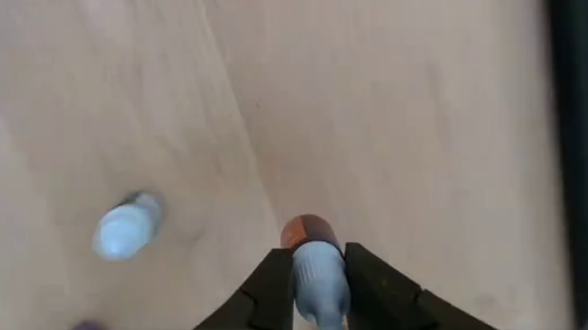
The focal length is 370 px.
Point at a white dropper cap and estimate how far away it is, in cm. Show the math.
Position in the image: (128, 223)
Opposite edges: (112, 210), (144, 245)
Size in the image = sqrt((144 - 112)^2 + (245 - 210)^2) = 47 px
Real size: about 1.9 cm
Distance from the camera = focal length * real size / size in the image = 370 * 1.9 / 47 = 15.0 cm
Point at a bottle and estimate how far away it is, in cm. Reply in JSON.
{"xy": [321, 290], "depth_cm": 9.1}
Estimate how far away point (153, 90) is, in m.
0.166
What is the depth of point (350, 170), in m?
0.196
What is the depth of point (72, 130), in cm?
16.2
